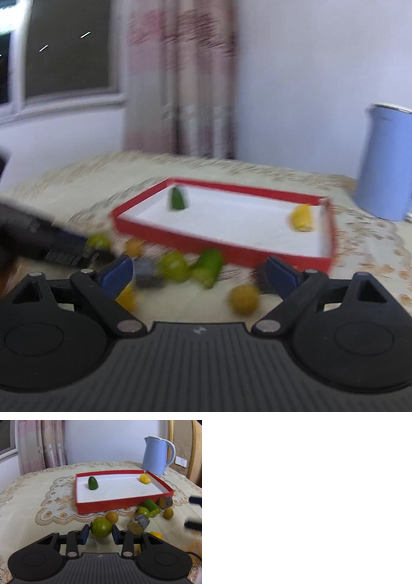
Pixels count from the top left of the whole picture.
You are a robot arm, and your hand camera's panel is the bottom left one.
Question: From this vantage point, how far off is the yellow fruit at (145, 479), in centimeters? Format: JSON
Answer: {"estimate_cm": 34.2}

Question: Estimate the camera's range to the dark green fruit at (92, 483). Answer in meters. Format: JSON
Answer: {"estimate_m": 0.291}

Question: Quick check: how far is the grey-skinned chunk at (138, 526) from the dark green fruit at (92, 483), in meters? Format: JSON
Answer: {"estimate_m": 0.192}

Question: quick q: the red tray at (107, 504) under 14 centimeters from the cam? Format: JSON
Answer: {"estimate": false}

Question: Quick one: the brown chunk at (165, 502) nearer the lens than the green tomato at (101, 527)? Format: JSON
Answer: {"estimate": false}

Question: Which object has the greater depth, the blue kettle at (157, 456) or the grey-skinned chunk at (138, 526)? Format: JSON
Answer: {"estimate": "blue kettle"}

